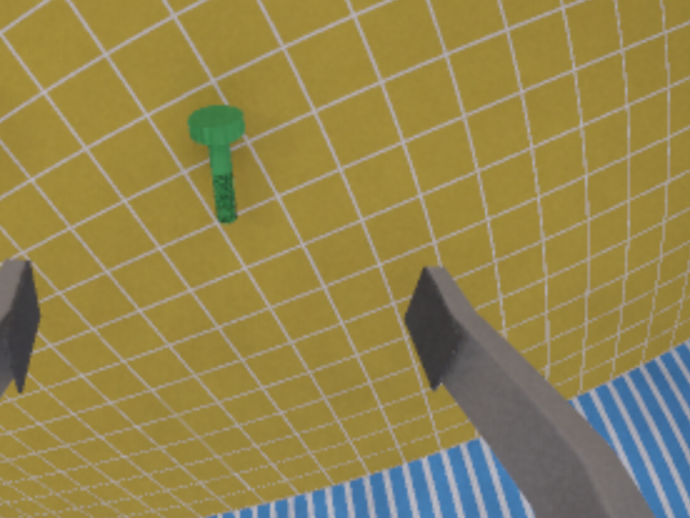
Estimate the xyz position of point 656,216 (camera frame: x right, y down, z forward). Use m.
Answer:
(0.174, -0.023, 0.270)

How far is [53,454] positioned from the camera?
29.8 cm

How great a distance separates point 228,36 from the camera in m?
0.17

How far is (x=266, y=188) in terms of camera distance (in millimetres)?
210

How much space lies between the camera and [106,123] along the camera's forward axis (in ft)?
0.58

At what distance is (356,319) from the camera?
0.27 meters

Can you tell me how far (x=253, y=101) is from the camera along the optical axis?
18.6 cm

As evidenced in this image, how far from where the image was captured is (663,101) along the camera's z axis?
0.739 feet

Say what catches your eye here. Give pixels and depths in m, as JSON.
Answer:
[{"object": "bolt", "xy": [216, 133], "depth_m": 0.170}]

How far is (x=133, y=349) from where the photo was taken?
9.83 inches
